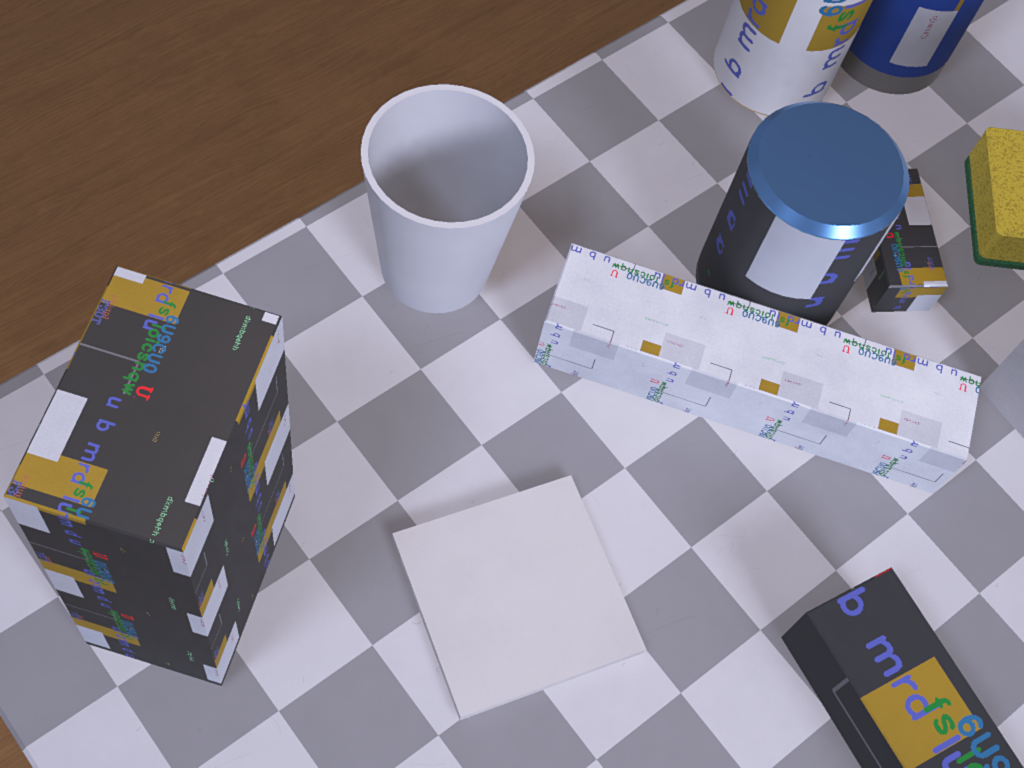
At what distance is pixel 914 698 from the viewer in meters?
0.594

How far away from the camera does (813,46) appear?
71.7 cm

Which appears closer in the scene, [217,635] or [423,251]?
[217,635]

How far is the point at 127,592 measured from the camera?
1.683 ft

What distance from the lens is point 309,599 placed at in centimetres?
62.6

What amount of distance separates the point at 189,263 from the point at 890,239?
109.0cm

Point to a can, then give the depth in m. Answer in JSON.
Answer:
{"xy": [805, 210], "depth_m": 0.614}

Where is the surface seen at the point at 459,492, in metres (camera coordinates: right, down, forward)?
(-0.024, 0.050, 0.656)

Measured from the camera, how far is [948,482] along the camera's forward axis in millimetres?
687

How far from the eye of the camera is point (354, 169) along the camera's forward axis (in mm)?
1726

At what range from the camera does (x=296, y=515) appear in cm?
64.2

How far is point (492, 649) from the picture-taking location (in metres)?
0.619

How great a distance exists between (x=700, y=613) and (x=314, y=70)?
4.237ft

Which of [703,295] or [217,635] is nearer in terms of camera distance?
[217,635]

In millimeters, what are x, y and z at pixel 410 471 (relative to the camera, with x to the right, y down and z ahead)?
(-47, 41, 658)

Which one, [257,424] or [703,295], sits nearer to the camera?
[257,424]

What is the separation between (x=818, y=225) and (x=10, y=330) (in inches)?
46.88

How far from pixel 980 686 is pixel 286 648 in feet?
1.028
